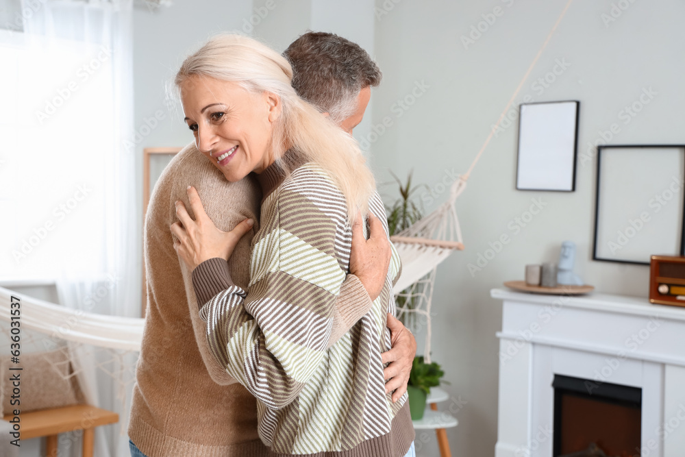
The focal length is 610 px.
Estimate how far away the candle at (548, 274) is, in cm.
257.6
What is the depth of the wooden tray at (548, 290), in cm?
253.5
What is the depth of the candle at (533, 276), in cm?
261.9
